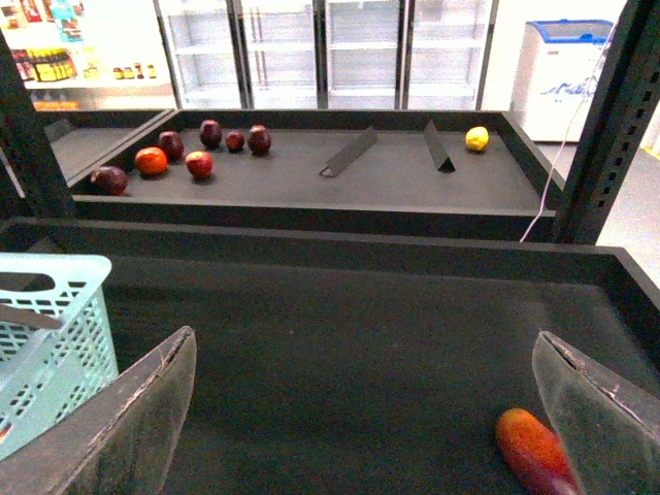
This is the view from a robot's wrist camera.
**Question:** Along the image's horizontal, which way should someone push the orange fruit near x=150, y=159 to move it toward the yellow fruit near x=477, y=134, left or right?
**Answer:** right

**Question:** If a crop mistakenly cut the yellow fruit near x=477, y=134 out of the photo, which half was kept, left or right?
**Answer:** left

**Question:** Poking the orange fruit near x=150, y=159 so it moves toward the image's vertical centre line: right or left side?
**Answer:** left

